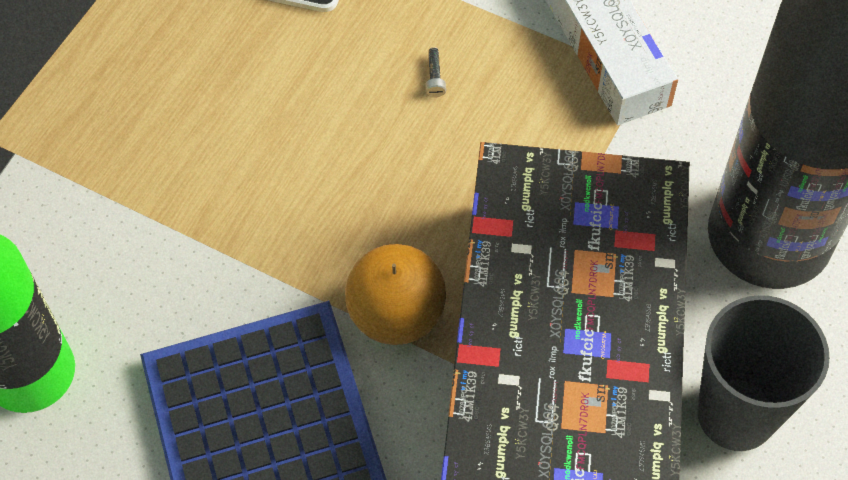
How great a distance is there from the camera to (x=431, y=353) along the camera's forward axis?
96.8cm

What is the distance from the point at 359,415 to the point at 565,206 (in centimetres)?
18.8

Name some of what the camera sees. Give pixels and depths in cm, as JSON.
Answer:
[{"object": "bolt", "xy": [435, 80], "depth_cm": 105.6}]

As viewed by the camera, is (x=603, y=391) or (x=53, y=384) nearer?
(x=603, y=391)

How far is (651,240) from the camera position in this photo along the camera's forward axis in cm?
91.2

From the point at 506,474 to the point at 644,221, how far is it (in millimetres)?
192

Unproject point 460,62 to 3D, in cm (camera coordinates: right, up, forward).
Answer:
(2.7, 13.3, 108.3)

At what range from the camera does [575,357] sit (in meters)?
0.873

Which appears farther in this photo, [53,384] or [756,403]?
[53,384]

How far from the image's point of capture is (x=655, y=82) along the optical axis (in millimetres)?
1030

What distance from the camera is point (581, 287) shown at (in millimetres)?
896

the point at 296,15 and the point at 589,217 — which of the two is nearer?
the point at 589,217

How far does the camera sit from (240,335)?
95.6 cm

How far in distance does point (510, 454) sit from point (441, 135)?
0.291 metres

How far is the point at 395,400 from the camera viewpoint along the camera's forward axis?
0.951m

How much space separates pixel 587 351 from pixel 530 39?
309 mm

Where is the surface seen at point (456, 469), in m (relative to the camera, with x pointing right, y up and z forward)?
(0.019, -0.133, 0.839)

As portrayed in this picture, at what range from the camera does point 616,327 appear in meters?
0.883
